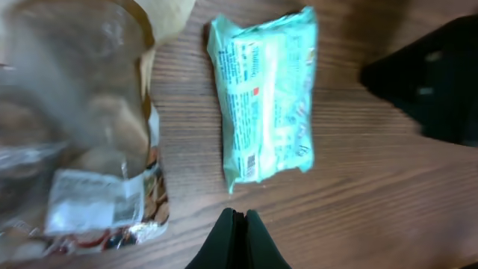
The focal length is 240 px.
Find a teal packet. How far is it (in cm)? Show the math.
Pixel: (269, 93)
Edge pixels: (220, 104), (312, 96)
Span in the image = √((312 − 220)² + (104 − 96)²) = 92 px
Physical span ≈ 6.6 cm
Depth = focal length × physical span ÷ span in the image = 240 × 6.6 ÷ 92 = 17.2 cm
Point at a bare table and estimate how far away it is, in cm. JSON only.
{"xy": [358, 217], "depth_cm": 27.4}
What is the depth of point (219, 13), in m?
0.16
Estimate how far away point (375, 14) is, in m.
0.20
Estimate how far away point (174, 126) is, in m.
0.17
